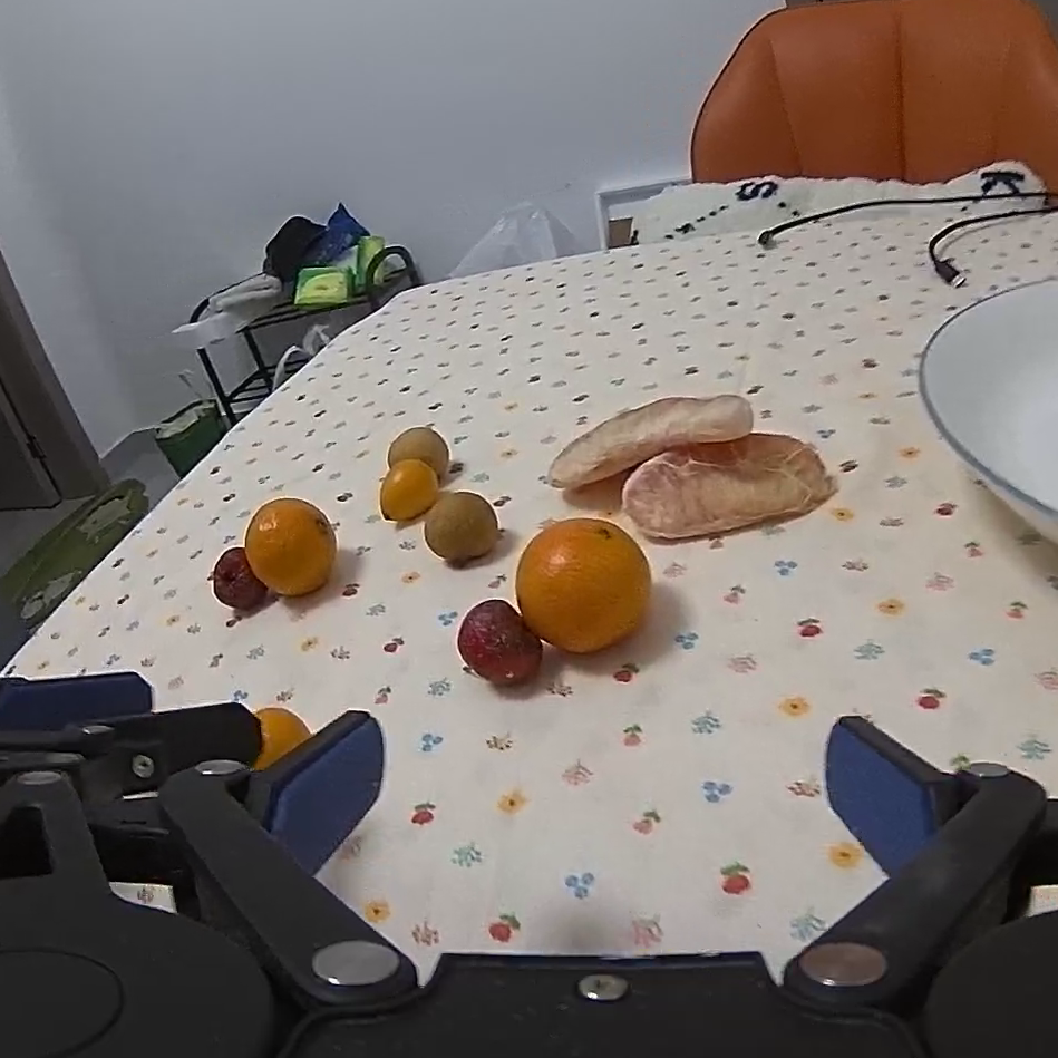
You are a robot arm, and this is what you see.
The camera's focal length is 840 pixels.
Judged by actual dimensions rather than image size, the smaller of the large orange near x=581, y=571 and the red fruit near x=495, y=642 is the red fruit.
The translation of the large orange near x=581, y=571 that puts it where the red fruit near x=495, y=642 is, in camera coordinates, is 2.6cm left, 2.2cm down and 0.2cm forward.
